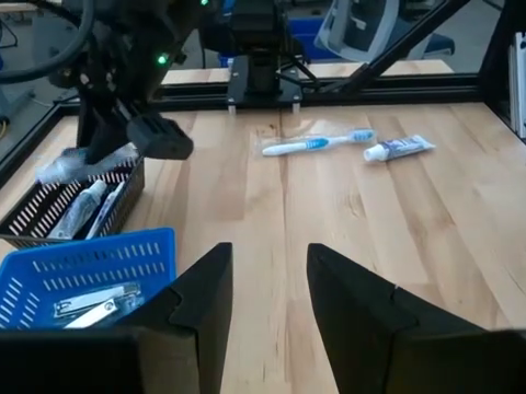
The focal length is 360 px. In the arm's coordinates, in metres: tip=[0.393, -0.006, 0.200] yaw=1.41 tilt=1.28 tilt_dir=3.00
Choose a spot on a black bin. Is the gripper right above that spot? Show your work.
Black bin: at (68, 207)
Going straight down, the gripper lands: below the picture
Error right in the picture: about -0.235 m
Error up in the picture: about 0.267 m
Picture right, in the arm's axes = (cos(yaw), sin(yaw)) = (cos(1.41), sin(1.41)) = (0.160, 0.987)
Picture up, in the arm's axes = (-sin(yaw), cos(yaw)) = (-0.987, 0.160)
Move = error right * picture right + error up * picture up = -0.235 * (0.160, 0.987) + 0.267 * (-0.987, 0.160) = (-0.301, -0.189) m
Goal = tip + move = (0.393, -0.006) + (-0.301, -0.189) = (0.092, -0.195) m
Distance to move = sqrt((-0.301)^2 + (-0.189)^2) = 0.355 m
Lined up (within 0.02 m)? 0.355 >= 0.02, so no
